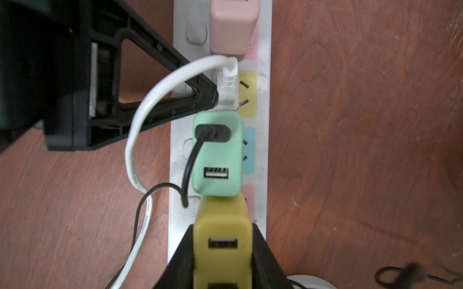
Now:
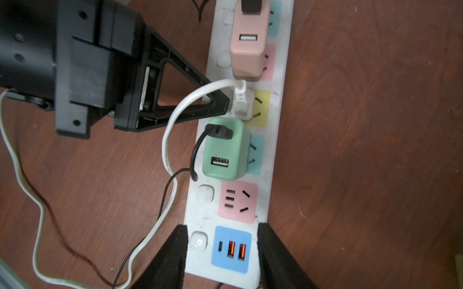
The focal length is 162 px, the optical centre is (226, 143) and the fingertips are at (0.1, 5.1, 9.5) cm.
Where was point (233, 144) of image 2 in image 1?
[232, 148]
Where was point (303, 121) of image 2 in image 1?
[289, 105]
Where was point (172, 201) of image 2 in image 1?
[149, 221]
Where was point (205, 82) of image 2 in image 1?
[183, 63]
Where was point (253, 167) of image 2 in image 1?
[246, 166]
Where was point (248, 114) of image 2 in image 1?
[235, 103]
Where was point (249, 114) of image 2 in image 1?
[236, 102]
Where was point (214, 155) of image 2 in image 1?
[207, 165]
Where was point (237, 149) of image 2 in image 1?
[238, 153]
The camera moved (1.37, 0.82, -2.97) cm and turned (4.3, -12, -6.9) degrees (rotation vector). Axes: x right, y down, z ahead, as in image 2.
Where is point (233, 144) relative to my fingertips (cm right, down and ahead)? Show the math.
Match in image 1: (232, 148)
Lens distortion: small
With the camera's turn undone = (232, 148) rotated by (-4.3, 12, 6.9) degrees = (265, 163)
Parallax in x = 265 − 233 = 32 px
Pixels from centre = 265 − 226 = 39 px
Depth = (focal length × move right − pixels from centre × move ahead) / parallax = (162 × 1.37 − 39 × (-2.97)) / 32 = (221.94 − (-115.83)) / 32 = 337.77 / 32 = 10.6 cm
Right of the camera = (x − centre x) × depth / focal length = (233 − 226) × 10.6 / 162 = 0.5 cm
Down from the camera = (y − centre y) × depth / focal length = (144 − 143) × 10.6 / 162 = 0.1 cm
Offset = (right, down, depth) − fingertips = (0.5, 0.1, 10.6) − (0.1, 5.1, 9.5) = (0.4, -5.0, 1.1) cm
Between the fingers? no
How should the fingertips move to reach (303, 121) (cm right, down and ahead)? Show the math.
Match in image 1: (289, 105)
Lens distortion: small
With the camera's turn undone = (289, 105) rotated by (-4.3, 12, 6.9) degrees = (335, 125)
Parallax in x = 335 − 303 = 32 px
Pixels from centre = 335 − 226 = 109 px
Depth = (focal length × move right − pixels from centre × move ahead) / parallax = (162 × 1.37 − 109 × (-2.97)) / 32 = (221.94 − (-323.73)) / 32 = 545.67 / 32 = 17.1 cm
Right of the camera = (x − centre x) × depth / focal length = (303 − 226) × 17.1 / 162 = 8.1 cm
Down from the camera = (y − centre y) × depth / focal length = (121 − 143) × 17.1 / 162 = -2.3 cm
Offset = (right, down, depth) − fingertips = (8.1, -2.3, 17.1) − (0.1, 5.1, 9.5) = (8.0, -7.4, 7.6) cm
Between the fingers? no
